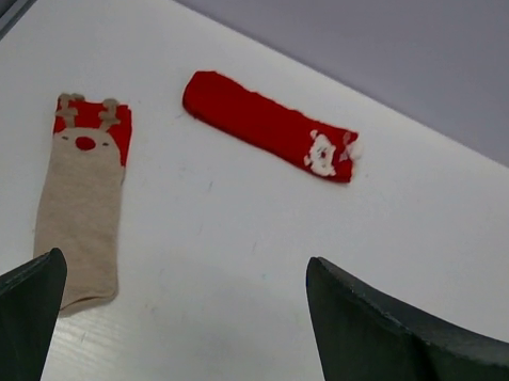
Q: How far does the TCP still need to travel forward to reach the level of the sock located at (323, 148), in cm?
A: approx. 33 centimetres
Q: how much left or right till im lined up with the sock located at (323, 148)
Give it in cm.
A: 16 centimetres to the right
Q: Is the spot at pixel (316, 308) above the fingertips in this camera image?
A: no
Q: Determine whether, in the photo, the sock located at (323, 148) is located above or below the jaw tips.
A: above
